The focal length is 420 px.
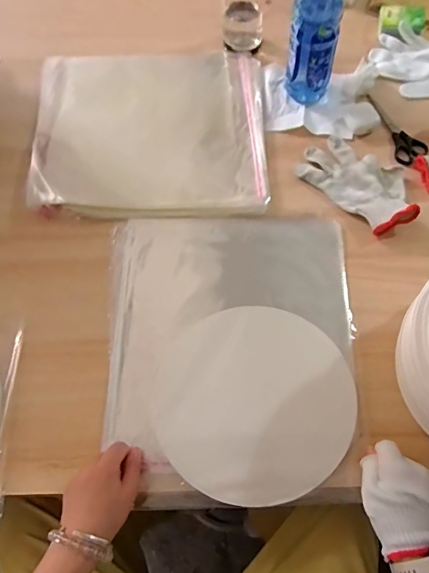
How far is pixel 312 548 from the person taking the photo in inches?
18.99

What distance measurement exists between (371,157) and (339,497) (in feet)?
1.594

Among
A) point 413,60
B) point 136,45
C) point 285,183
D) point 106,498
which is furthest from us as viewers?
point 136,45

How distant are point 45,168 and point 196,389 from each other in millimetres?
385

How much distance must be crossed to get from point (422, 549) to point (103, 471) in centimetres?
32.4

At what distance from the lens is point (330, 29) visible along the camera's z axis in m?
0.629

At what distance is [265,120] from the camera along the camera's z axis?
700 millimetres

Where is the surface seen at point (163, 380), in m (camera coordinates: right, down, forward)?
(-0.061, 0.119, 0.519)

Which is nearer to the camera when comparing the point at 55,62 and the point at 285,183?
the point at 285,183

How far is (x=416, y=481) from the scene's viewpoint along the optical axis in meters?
0.379

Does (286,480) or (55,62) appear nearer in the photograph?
(286,480)

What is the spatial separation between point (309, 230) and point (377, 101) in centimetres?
27.2

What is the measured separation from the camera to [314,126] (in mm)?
690

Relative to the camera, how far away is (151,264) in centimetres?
59.4

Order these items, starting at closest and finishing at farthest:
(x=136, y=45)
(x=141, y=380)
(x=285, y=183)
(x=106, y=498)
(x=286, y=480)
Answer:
(x=106, y=498) → (x=286, y=480) → (x=141, y=380) → (x=285, y=183) → (x=136, y=45)

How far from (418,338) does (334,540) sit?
0.273 meters

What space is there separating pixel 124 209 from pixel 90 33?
38.6cm

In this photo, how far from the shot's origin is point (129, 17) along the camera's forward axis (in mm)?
854

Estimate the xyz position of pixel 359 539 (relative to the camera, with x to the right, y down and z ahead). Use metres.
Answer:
(0.182, 0.316, 0.472)

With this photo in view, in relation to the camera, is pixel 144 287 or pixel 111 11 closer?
pixel 144 287

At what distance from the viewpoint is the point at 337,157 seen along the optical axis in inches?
25.73

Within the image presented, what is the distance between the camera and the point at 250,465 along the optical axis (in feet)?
1.513

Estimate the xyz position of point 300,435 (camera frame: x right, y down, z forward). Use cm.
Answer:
(10.2, 17.7, 47.1)
